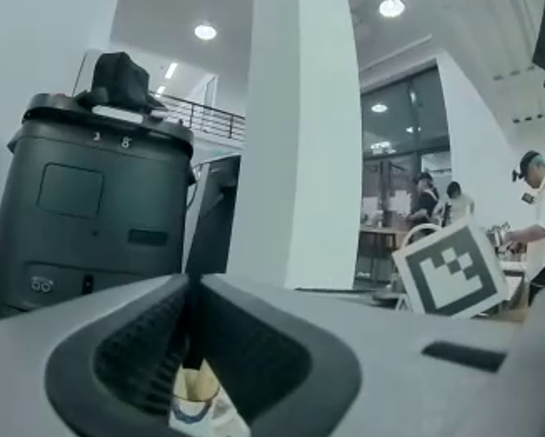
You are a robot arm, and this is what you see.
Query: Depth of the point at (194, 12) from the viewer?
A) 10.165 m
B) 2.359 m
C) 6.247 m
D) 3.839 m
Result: D
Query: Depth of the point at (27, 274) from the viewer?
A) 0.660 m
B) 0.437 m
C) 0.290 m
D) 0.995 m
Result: B
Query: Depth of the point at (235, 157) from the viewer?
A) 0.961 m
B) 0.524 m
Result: A
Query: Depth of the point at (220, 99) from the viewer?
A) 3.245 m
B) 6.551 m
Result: B
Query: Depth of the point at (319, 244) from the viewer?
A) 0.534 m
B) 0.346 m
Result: A
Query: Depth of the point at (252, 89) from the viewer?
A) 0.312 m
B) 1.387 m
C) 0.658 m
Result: C
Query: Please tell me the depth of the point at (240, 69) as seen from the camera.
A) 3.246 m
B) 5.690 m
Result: B
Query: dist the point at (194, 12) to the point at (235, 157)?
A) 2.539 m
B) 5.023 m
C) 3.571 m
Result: B
